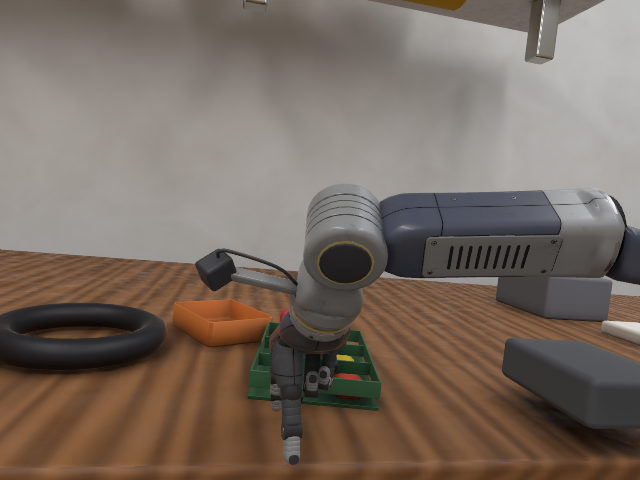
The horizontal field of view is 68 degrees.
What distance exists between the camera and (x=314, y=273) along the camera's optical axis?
1.207 feet

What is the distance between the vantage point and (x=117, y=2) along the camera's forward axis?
202.4 centimetres

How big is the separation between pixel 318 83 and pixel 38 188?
1.323 m

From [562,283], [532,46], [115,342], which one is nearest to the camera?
[115,342]

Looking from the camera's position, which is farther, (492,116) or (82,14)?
(492,116)

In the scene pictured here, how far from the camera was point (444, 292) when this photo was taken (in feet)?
5.565

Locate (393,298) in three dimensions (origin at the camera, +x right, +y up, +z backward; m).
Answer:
(0.228, -0.182, -1.463)

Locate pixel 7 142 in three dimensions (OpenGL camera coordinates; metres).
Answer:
(-1.315, 0.410, -1.985)

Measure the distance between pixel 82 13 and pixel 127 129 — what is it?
50.7cm

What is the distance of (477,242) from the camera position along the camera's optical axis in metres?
0.350

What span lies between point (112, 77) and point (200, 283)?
1.197 metres

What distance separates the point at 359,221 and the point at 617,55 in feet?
9.393

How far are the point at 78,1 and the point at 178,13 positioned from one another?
0.407 metres

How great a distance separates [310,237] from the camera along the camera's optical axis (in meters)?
0.355

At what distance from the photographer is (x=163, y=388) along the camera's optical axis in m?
0.611

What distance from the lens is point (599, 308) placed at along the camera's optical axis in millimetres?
1403

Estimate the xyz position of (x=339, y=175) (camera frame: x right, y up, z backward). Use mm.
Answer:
(94, 312, -2283)

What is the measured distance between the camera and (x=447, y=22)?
232.8 cm

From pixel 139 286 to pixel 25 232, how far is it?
1118 millimetres

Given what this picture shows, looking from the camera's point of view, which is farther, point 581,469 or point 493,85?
point 493,85

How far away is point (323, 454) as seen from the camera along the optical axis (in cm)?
48.7

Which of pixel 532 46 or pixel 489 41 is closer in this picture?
pixel 532 46

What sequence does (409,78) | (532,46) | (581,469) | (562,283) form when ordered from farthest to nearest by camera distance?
1. (409,78)
2. (532,46)
3. (562,283)
4. (581,469)
